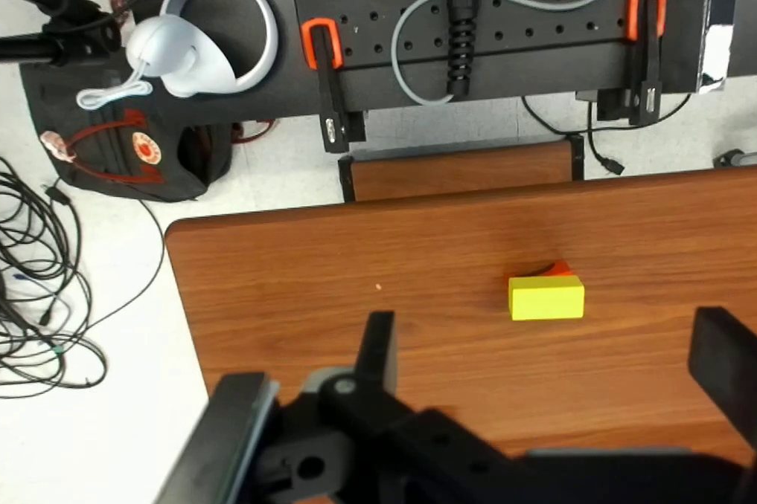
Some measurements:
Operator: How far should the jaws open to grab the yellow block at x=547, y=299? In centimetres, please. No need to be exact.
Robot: About 4 cm.
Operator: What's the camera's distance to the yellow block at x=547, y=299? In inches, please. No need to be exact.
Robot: I'd estimate 18 in.
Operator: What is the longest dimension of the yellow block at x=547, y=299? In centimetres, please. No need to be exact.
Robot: It measures roughly 6 cm.
